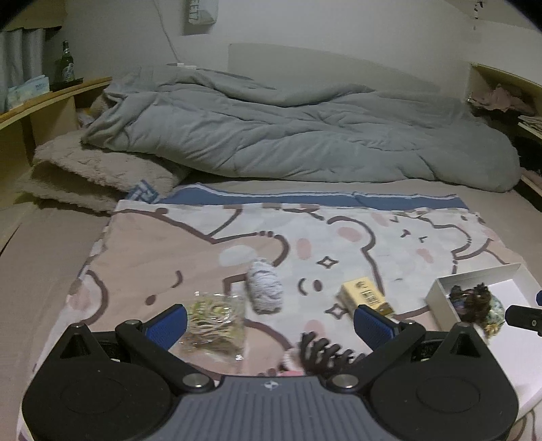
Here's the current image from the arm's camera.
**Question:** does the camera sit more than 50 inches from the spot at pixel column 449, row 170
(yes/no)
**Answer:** no

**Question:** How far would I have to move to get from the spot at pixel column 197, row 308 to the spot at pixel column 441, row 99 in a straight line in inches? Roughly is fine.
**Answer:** 53 inches

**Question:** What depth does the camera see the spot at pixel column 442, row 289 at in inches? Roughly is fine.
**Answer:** 13 inches

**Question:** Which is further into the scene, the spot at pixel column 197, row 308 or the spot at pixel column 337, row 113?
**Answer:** the spot at pixel column 337, row 113

